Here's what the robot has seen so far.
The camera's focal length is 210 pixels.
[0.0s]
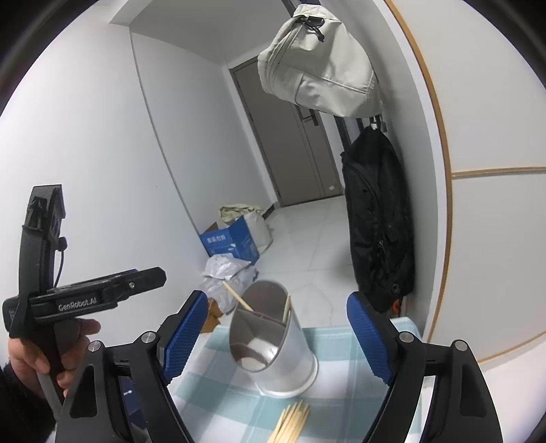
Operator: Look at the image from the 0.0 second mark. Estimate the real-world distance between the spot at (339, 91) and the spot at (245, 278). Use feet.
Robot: Straight line: 4.1 feet.
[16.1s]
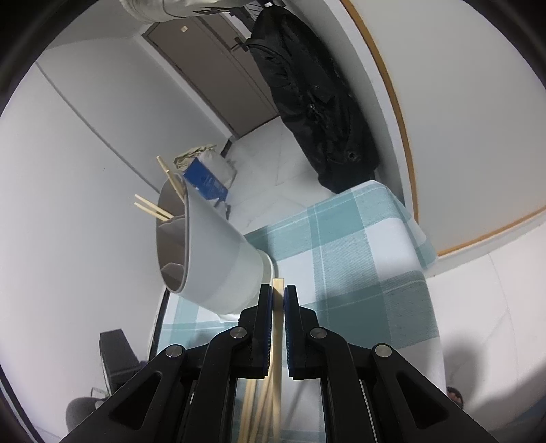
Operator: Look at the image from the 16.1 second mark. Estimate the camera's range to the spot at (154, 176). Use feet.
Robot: 4.3 feet or so.
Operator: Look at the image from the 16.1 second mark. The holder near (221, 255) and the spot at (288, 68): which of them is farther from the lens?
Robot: Farther: the spot at (288, 68)
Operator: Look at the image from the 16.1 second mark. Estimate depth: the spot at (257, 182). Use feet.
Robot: That's 4.8 feet.
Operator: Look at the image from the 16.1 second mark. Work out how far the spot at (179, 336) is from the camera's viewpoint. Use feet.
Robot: Around 1.0 feet.
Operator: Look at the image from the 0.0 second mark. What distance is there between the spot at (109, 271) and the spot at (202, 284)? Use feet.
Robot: That's roughly 2.2 feet.
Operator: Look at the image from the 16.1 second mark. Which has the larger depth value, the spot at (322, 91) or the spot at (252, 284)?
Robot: The spot at (322, 91) is more distant.
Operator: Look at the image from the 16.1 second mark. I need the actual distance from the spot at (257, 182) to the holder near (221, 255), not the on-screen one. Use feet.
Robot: Roughly 4.3 feet.
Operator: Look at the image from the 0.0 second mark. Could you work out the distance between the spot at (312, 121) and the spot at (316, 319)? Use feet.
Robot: The distance is about 6.8 feet.
